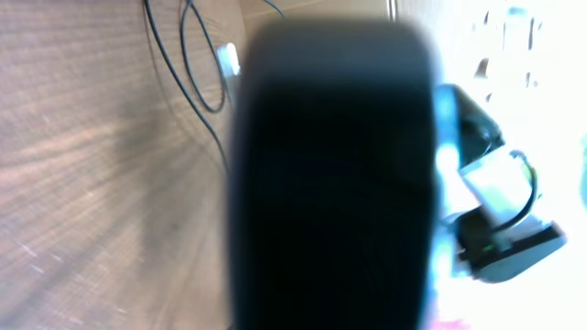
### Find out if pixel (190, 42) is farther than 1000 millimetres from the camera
no

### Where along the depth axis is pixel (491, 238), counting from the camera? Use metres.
0.396 metres

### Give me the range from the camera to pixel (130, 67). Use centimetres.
29.0 centimetres

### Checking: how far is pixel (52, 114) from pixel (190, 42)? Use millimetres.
298 millimetres

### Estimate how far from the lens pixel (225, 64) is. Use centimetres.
58.4 centimetres

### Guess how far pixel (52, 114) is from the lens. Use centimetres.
19.5 centimetres

